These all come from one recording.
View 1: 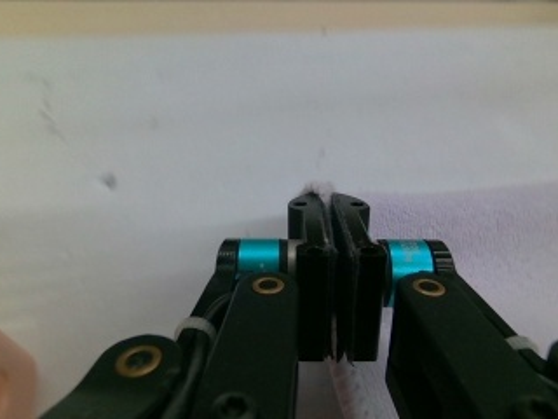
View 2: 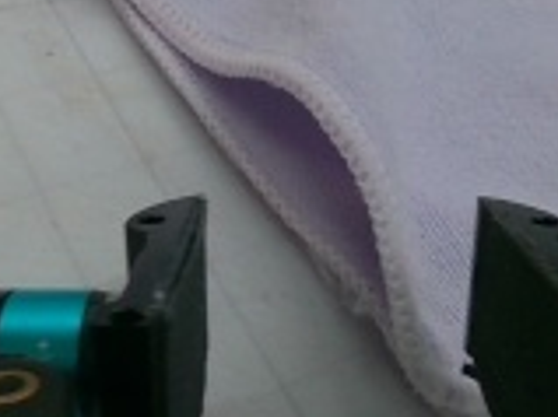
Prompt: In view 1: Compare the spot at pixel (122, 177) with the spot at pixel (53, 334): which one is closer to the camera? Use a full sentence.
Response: Of the spot at pixel (122, 177) and the spot at pixel (53, 334), the shallower in depth is the spot at pixel (53, 334).

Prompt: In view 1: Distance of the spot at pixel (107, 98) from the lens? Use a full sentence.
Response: Measured from the camera, the spot at pixel (107, 98) is 16.3 cm away.

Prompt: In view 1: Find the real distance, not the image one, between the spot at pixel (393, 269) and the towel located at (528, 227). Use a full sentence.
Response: The distance of the spot at pixel (393, 269) from the towel located at (528, 227) is about 10.8 cm.

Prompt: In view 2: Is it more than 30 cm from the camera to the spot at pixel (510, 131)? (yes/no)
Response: No.

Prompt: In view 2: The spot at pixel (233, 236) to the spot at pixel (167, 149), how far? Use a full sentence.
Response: The vector from the spot at pixel (233, 236) to the spot at pixel (167, 149) has a length of 2.3 cm.

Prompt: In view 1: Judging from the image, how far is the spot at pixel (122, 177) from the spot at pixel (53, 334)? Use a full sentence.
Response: Measured in 3D, the distance from the spot at pixel (122, 177) to the spot at pixel (53, 334) is 5.8 cm.

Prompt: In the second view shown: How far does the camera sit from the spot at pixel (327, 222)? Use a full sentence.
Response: Judging by eye, the spot at pixel (327, 222) is 13.3 cm from the camera.

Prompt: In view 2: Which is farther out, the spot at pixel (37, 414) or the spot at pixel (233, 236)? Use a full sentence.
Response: Given the spot at pixel (37, 414) and the spot at pixel (233, 236), the farther one from the lens is the spot at pixel (233, 236).

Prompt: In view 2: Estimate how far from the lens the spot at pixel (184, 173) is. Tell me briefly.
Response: The depth of the spot at pixel (184, 173) is 13.9 cm.

